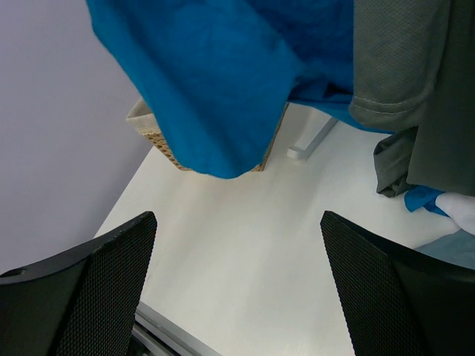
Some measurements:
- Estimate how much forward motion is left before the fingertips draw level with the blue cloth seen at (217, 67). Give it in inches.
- 6.4 inches in the pointing direction.
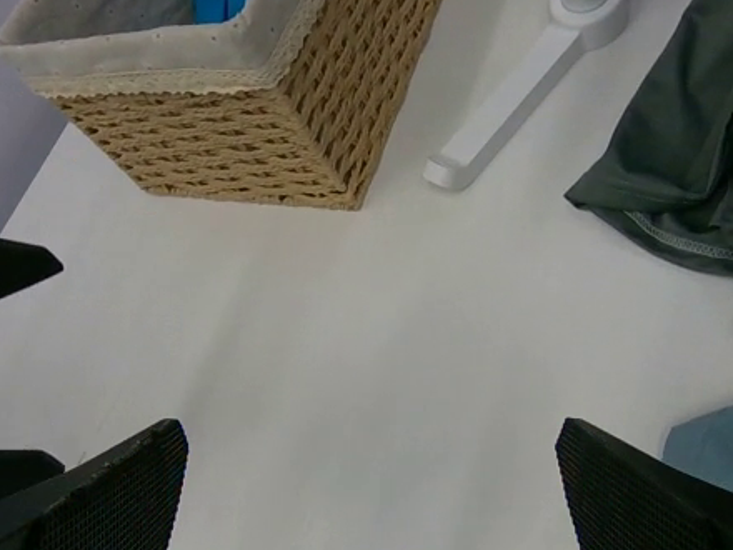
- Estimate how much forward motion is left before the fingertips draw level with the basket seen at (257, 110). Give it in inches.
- 13.1 inches in the pointing direction.
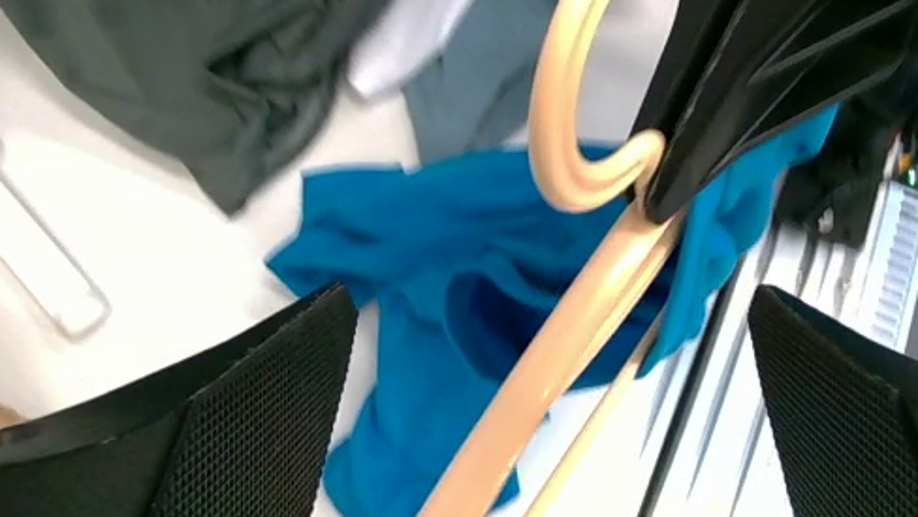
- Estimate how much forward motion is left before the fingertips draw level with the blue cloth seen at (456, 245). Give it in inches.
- 7.6 inches in the pointing direction.
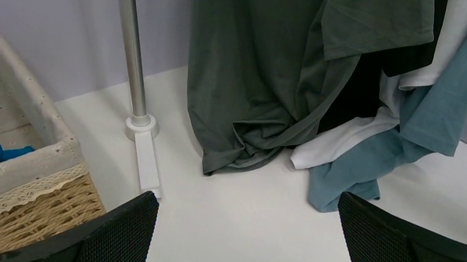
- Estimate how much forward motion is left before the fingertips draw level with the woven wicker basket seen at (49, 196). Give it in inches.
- 3.7 inches in the pointing direction.
